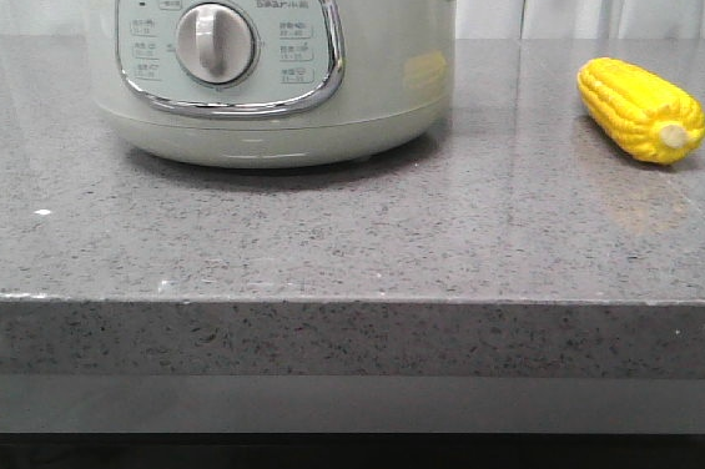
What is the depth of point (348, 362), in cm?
26.4
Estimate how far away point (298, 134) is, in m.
0.34
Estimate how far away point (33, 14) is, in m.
0.83
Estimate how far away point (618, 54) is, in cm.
85.1
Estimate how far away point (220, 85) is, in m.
0.31
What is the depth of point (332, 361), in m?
0.26
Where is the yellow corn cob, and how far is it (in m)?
(646, 116), 0.366 m
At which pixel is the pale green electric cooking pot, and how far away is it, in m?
(209, 53), 0.297 m
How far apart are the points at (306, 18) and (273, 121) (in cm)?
5.7
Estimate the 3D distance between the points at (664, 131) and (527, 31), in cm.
50.7
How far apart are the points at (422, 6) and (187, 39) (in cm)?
13.3
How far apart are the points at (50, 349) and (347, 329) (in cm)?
12.7
